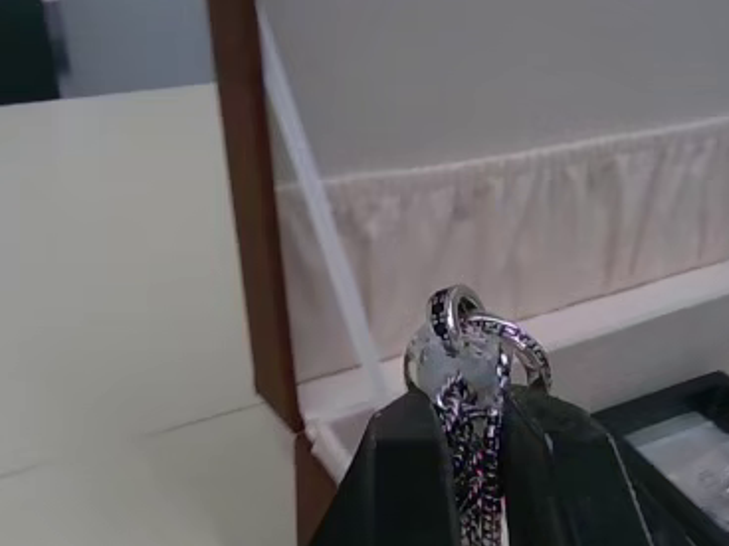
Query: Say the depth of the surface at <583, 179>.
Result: 26.0 cm
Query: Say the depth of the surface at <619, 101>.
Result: 26.2 cm
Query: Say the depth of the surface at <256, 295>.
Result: 20.9 cm
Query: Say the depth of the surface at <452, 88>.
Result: 23.2 cm
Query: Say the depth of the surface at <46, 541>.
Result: 24.7 cm
